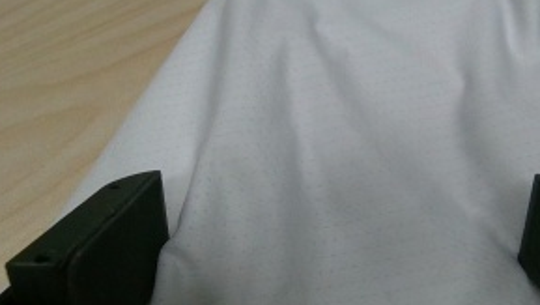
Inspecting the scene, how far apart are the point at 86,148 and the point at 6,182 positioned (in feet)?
0.077

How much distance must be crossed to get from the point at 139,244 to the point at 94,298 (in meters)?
0.016

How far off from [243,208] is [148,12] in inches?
3.49

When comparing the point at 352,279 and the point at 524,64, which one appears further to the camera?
the point at 524,64

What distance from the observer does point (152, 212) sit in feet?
0.290

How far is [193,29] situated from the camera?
146 mm

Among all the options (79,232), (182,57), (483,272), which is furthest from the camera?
(182,57)

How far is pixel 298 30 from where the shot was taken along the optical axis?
14.1cm

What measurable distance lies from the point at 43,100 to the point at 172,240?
0.076 meters

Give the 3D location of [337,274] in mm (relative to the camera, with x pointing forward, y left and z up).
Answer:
(99, -17, -30)

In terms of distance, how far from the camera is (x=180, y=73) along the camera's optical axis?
0.136 meters

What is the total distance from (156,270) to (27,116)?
0.078 m

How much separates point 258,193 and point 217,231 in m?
0.015

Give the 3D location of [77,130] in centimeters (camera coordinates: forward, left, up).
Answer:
(13.0, 5.8, 0.7)

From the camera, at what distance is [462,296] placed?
9.2 centimetres

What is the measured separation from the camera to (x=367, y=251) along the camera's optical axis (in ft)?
0.330

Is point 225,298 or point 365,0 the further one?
point 365,0

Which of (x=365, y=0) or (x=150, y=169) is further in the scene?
(x=365, y=0)

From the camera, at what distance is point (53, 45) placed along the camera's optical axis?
0.494 ft

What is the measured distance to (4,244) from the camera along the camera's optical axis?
0.113 metres

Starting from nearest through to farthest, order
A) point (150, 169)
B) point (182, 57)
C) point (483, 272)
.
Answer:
point (483, 272) → point (150, 169) → point (182, 57)

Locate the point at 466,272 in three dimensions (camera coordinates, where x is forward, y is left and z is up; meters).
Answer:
(0.095, -0.049, -0.030)

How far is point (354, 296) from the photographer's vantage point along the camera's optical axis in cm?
9.6
